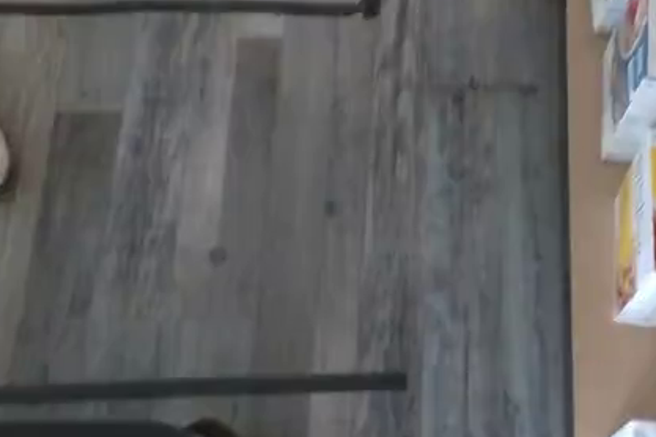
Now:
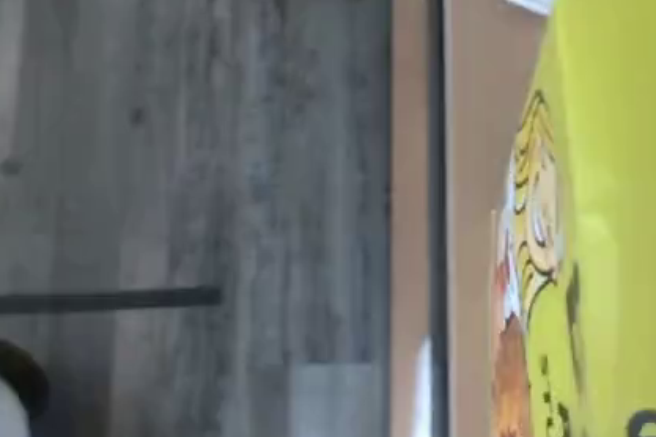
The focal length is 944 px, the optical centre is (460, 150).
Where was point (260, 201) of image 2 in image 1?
[441, 290]
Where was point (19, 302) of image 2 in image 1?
[223, 382]
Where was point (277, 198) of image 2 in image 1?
[458, 287]
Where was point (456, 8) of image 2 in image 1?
out of view
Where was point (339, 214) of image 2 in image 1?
[517, 304]
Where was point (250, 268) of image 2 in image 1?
[434, 354]
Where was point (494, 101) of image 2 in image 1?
out of view
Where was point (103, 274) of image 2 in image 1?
[298, 357]
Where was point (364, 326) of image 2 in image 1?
[544, 415]
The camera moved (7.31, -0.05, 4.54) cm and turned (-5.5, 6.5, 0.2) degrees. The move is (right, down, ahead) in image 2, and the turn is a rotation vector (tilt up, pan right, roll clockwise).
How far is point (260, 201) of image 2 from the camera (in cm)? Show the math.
Match in image 1: (441, 290)
Lens distortion: small
Corrected for the turn = (441, 290) rotated by (5.5, -6.5, -0.2) degrees = (334, 199)
Parallax in x = 334 − 260 = 74 px
Pixels from centre = 334 − 460 = -126 px
Depth = (focal length × move right − pixels from centre × move ahead) / parallax = (944 × 7.31 − (-126) × 4.54) / 74 = (6900.64 − (-572.04)) / 74 = 7472.68 / 74 = 101.0 cm
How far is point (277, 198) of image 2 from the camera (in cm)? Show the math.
Match in image 1: (458, 287)
Lens distortion: small
Corrected for the turn = (458, 287) rotated by (5.5, -6.5, -0.2) degrees = (351, 196)
Parallax in x = 351 − 277 = 74 px
Pixels from centre = 351 − 460 = -109 px
Depth = (focal length × move right − pixels from centre × move ahead) / parallax = (944 × 7.31 − (-109) × 4.54) / 74 = (6900.64 − (-494.86)) / 74 = 7395.5 / 74 = 99.9 cm
